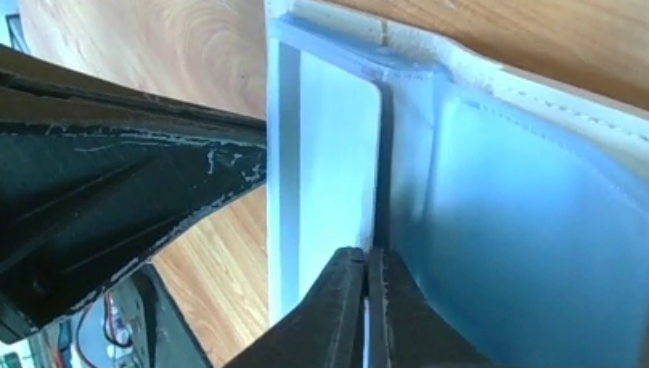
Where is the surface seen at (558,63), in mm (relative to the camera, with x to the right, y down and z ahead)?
(39, -20, 113)

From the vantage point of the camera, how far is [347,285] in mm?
117

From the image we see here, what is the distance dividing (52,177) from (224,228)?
0.382 feet

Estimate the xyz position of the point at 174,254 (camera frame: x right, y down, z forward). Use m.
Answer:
(-0.078, 0.037, 0.366)

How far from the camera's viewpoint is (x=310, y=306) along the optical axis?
0.106 metres

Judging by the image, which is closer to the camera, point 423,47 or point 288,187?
point 423,47

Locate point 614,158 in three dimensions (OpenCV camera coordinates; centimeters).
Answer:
(4.4, -0.4, 10.2)

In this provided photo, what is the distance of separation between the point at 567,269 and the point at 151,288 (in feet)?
1.112

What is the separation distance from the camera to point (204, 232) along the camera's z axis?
1.010 feet

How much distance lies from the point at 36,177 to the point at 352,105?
8.1 cm

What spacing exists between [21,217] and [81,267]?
22mm

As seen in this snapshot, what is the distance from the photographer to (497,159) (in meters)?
0.122

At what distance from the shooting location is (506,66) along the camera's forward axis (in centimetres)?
12.2

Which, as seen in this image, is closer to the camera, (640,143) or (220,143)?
(640,143)

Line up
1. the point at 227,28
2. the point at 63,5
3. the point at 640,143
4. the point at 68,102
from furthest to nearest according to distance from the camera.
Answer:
the point at 63,5 → the point at 227,28 → the point at 68,102 → the point at 640,143

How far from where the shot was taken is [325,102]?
0.162 metres

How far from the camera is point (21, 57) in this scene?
17.7 cm

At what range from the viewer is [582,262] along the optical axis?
0.110 meters

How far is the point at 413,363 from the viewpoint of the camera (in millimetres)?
83

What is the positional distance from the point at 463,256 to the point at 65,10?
39.0cm

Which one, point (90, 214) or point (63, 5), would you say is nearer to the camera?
point (90, 214)

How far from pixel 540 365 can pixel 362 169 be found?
5.6 centimetres

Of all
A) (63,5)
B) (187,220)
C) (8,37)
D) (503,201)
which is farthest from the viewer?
(8,37)
